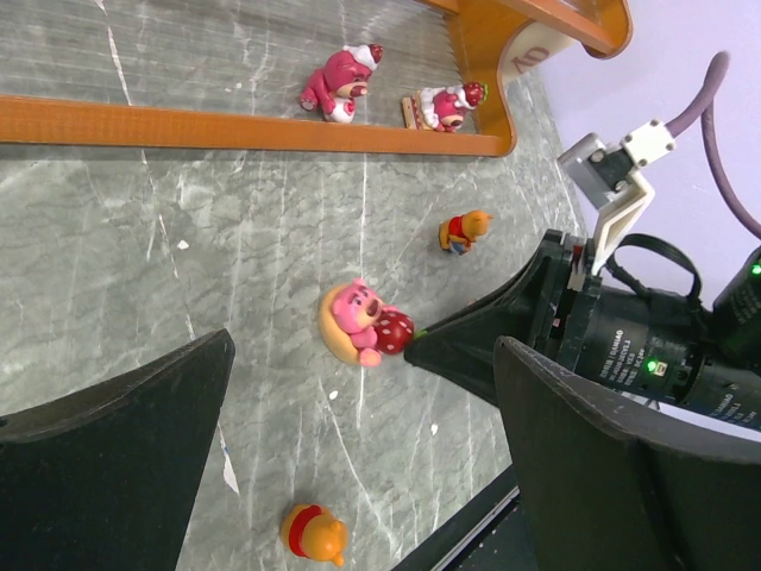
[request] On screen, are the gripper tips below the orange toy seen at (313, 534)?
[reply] no
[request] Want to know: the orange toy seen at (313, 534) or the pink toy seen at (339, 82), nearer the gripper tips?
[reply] the orange toy
